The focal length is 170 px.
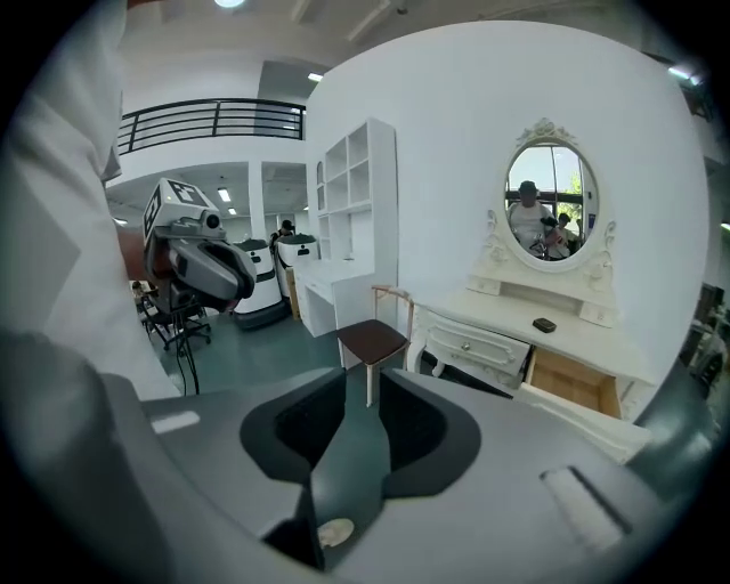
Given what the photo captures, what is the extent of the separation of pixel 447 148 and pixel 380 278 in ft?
3.391

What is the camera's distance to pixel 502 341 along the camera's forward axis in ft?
1.591

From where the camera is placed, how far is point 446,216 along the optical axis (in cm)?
101.2

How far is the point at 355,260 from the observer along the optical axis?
1.814 metres

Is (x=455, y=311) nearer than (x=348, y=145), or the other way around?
(x=455, y=311)

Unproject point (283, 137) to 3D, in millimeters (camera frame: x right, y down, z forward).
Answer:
(-1368, -2538, 2204)

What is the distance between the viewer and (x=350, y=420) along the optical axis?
0.944m

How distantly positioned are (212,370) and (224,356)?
0.691 feet

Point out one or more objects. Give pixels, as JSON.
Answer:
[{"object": "oval mirror", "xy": [549, 210]}]

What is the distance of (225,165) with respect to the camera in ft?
6.300

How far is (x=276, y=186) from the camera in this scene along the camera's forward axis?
3197 millimetres

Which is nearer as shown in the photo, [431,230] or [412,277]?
[431,230]

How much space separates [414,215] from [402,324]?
95.9cm

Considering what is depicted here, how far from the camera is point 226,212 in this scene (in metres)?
3.030

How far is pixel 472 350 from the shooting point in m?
0.570

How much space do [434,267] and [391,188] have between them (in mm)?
691

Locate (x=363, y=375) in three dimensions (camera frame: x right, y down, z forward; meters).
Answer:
(-0.010, 0.713, 1.303)

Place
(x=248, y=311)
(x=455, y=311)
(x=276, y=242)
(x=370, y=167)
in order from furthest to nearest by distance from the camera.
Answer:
1. (x=276, y=242)
2. (x=248, y=311)
3. (x=370, y=167)
4. (x=455, y=311)
